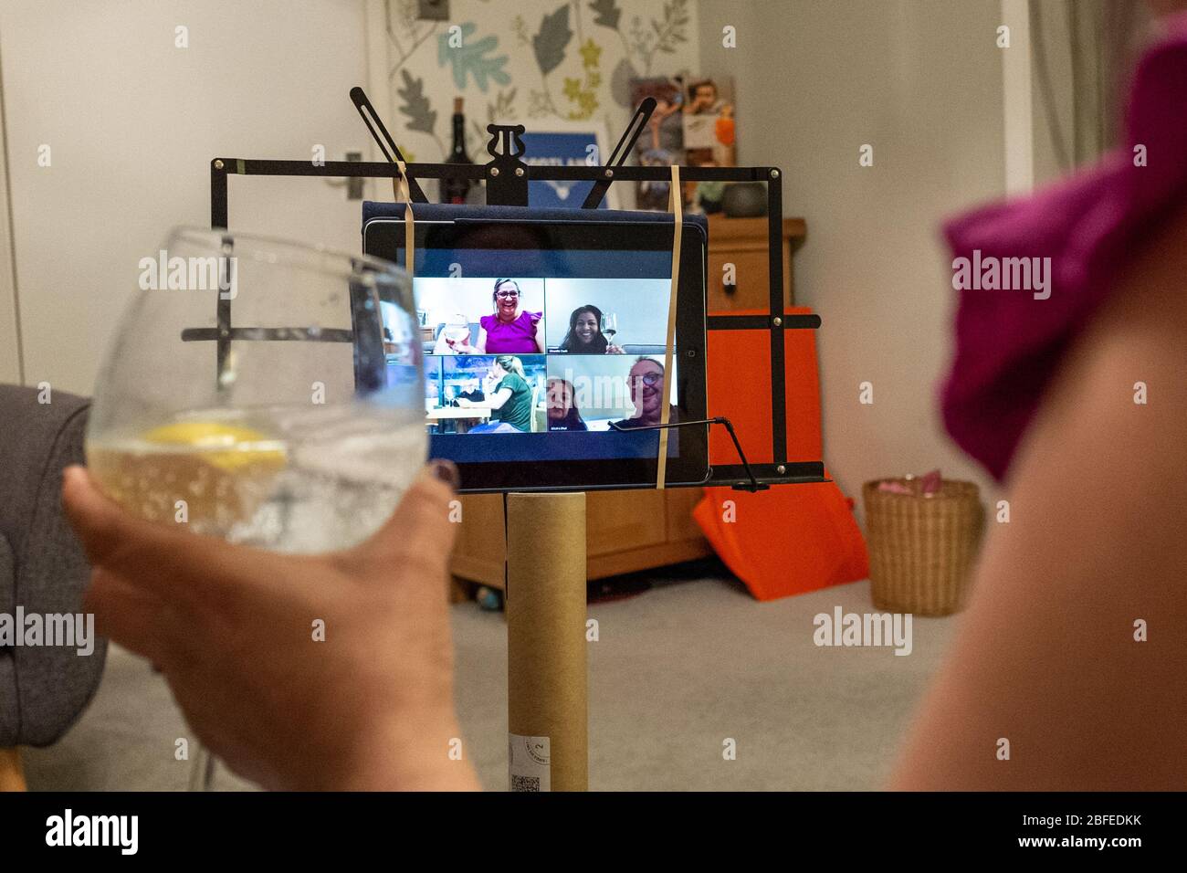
Q1. which of the wicker basket and point column 286, row 452 does the camera see from farther away
Answer in a sentence.
A1. Measured from the camera, the farther of the wicker basket and point column 286, row 452 is the wicker basket.

Q2. Are the camera and the wine bottle separated by more than 7 m? Reply YES or NO.
A2. NO.

Q3. What is the depth value of point column 330, row 623 in m? Answer in a sentence.
A3. Along the camera's viewing axis, point column 330, row 623 is 1.14 m out.

Q4. Need to know if point column 1034, row 361 is further from the camera than point column 120, row 31. Reply YES or NO.
A4. NO.

Q5. Any idea how far the wicker basket at column 921, row 545 is from point column 120, row 31 in m? Answer in a sentence.
A5. The distance from the wicker basket at column 921, row 545 to point column 120, row 31 is 2.05 m.

